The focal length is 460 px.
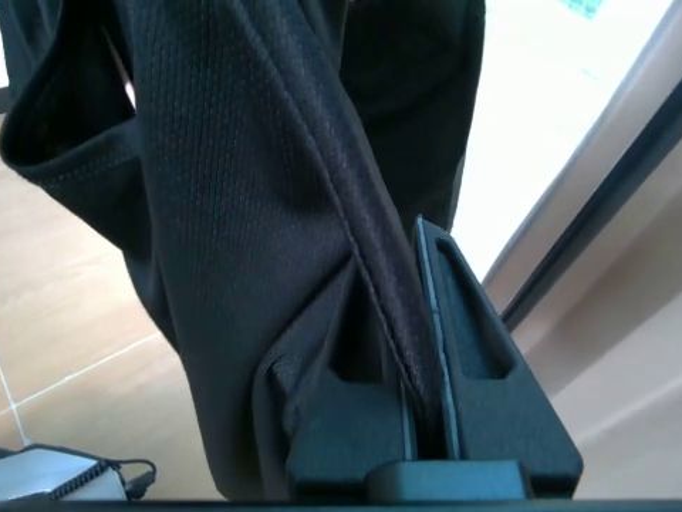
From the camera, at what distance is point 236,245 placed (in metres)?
0.111

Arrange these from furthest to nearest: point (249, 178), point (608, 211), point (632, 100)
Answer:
point (632, 100) > point (608, 211) > point (249, 178)

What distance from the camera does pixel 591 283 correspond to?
546mm

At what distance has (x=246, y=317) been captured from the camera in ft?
0.397

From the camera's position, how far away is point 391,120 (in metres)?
0.583

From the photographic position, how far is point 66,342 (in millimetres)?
1181

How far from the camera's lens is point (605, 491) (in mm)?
724

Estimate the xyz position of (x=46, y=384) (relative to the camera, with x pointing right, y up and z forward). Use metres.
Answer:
(-0.691, -0.303, 1.116)

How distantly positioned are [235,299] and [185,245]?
0.018 metres

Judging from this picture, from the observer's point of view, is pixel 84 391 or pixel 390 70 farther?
pixel 84 391

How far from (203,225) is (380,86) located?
49.7 cm

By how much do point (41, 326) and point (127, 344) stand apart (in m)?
0.216

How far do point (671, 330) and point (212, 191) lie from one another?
0.571 m

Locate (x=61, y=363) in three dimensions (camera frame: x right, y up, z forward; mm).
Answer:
(-674, -261, 1149)

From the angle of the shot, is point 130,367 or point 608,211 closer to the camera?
point 608,211

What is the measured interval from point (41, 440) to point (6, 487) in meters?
0.275

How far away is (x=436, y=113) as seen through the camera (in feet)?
1.851

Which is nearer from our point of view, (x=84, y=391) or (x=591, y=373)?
(x=591, y=373)

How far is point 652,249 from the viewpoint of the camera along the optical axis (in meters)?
0.463

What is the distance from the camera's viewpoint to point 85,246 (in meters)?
1.351

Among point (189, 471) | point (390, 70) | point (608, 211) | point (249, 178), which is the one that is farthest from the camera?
point (189, 471)

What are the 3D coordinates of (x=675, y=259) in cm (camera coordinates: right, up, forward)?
(34.8, -0.4, 45.0)
